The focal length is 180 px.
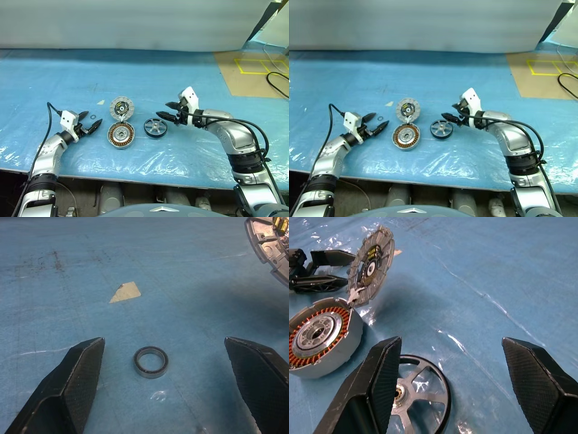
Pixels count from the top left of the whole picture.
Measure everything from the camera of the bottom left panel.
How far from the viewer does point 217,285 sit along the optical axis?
18.0 centimetres

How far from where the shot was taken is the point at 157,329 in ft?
0.43

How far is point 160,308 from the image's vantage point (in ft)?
0.49

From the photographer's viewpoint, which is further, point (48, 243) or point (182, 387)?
point (48, 243)

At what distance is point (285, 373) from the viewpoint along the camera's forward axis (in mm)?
61

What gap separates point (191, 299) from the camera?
0.526ft

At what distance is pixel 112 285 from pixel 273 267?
12.6 centimetres

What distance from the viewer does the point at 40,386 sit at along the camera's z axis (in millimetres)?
60

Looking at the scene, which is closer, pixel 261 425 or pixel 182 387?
pixel 261 425

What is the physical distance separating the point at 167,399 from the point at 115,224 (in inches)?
12.32

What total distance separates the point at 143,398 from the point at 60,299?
0.11 metres

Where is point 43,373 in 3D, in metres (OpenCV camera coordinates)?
(-0.060, 0.027, 0.106)

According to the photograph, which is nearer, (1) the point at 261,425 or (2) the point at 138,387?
(1) the point at 261,425

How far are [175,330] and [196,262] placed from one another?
123 millimetres

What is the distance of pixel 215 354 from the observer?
0.386ft

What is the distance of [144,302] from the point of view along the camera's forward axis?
0.504 feet

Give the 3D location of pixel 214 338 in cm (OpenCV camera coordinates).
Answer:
(5.0, 0.8, 12.7)
